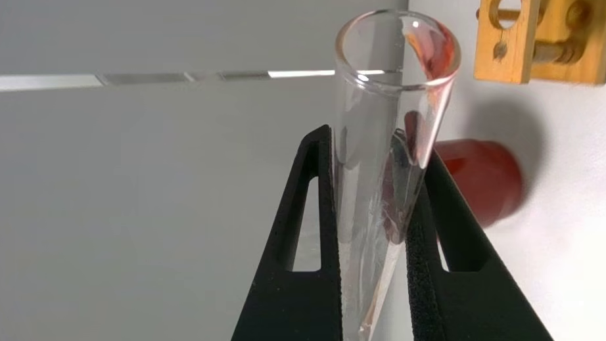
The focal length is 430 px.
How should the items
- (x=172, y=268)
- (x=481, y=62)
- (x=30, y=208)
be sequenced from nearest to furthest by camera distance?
(x=481, y=62)
(x=30, y=208)
(x=172, y=268)

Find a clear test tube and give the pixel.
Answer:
(394, 119)

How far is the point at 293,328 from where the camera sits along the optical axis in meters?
0.073

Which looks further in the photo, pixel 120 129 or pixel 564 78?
pixel 120 129

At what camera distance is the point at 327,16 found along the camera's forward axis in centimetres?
41.5

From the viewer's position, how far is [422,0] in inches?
16.33

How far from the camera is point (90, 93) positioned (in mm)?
355

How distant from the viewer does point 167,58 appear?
1.213ft

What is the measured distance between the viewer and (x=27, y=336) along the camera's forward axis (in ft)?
1.299

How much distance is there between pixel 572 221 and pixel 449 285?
284 mm

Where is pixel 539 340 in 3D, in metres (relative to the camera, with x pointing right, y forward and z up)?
(0.038, 0.067, -0.027)

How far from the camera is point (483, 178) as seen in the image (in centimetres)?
31.4

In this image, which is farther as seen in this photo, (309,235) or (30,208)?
(309,235)

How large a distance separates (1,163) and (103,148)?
0.074m

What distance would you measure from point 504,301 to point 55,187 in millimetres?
382

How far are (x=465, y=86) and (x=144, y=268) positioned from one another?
1.142 ft

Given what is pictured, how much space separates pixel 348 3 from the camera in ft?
1.375

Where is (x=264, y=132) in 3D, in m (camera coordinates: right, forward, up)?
(-0.037, 0.426, 0.038)
